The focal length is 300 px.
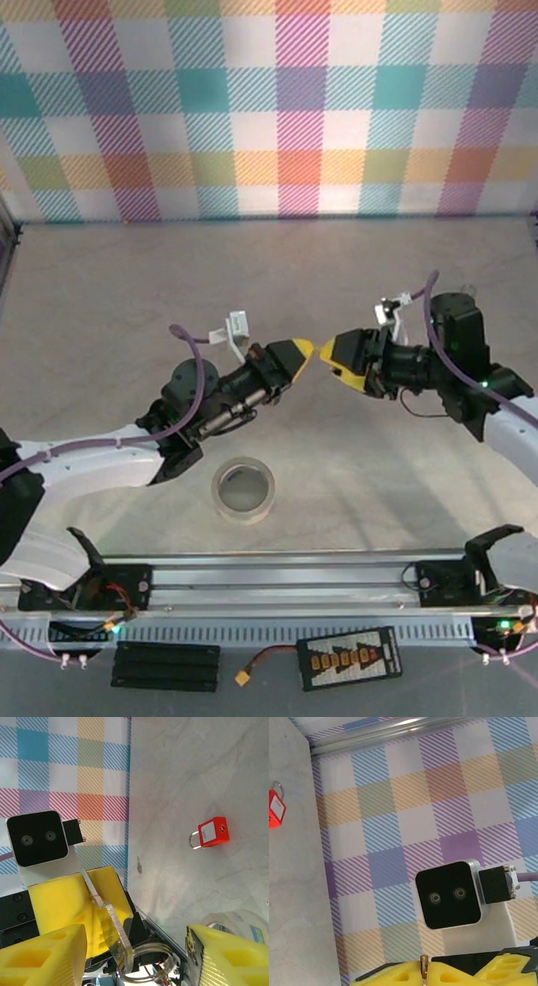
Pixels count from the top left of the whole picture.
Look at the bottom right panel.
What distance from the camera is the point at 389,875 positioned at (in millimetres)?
700

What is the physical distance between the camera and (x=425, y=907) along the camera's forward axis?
0.650ft

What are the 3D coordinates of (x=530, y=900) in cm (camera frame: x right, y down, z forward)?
(27.9, 10.7, 62.8)

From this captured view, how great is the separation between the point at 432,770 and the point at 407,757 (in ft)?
0.24

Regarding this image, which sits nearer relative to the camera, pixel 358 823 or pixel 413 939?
pixel 413 939

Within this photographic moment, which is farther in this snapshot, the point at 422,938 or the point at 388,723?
the point at 388,723

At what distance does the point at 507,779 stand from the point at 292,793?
473mm

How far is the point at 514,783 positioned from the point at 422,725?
26.5 centimetres

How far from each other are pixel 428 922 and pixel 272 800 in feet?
1.18

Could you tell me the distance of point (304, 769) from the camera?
0.66m

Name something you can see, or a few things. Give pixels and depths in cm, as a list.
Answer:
- small brass-tipped key [424, 966]: 8.4 cm

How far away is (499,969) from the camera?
4.97 inches

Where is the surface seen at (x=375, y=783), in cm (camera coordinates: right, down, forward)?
(-6.7, -17.0, 75.7)

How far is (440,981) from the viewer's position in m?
0.07

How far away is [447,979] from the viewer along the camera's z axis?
77 mm

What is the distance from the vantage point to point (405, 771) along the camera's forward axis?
0.75 metres

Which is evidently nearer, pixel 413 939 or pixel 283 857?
pixel 283 857

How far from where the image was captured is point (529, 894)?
2.071 ft
